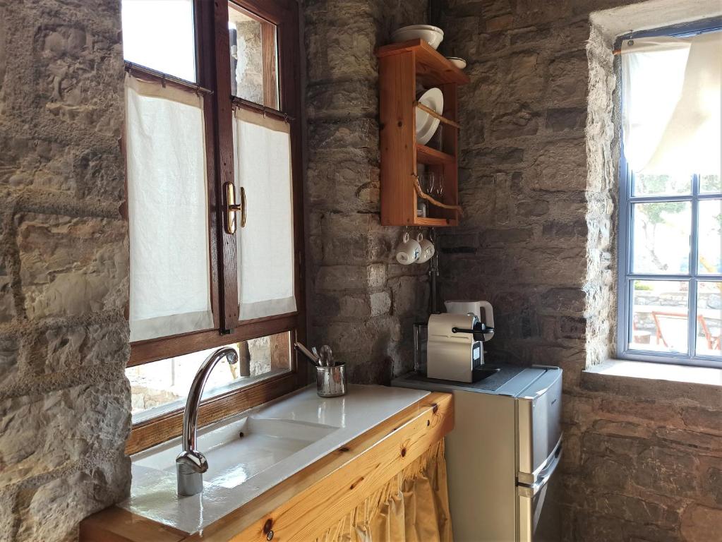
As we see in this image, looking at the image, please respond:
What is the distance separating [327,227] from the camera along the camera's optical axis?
2215 mm

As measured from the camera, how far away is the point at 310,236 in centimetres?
225

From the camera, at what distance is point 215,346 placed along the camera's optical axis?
71.9 inches

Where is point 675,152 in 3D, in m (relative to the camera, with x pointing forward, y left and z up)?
(2.31, -1.30, 0.49)

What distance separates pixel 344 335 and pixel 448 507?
732 mm

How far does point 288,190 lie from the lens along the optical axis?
2111mm

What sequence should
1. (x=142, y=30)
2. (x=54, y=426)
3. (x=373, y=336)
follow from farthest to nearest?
(x=373, y=336), (x=142, y=30), (x=54, y=426)

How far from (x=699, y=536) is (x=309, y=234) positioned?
193cm

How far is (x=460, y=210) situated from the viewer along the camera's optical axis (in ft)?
8.34

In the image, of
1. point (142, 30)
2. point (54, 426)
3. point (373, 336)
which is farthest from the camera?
point (373, 336)

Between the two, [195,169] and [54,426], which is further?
[195,169]

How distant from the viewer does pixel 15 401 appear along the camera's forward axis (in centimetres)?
100

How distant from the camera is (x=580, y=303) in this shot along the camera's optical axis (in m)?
2.35

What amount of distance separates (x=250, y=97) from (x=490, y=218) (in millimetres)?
1190

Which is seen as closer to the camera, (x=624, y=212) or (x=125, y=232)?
(x=125, y=232)

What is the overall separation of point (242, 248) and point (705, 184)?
1.96 meters

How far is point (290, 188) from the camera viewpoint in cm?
212

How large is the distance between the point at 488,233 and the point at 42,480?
2004 mm

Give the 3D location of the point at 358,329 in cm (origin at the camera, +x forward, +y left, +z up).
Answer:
(220, 1, -23)

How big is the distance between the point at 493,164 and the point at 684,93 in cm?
80

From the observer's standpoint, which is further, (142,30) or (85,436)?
(142,30)

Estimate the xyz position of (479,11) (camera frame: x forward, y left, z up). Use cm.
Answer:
(254, -54, 117)

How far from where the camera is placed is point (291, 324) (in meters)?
2.17
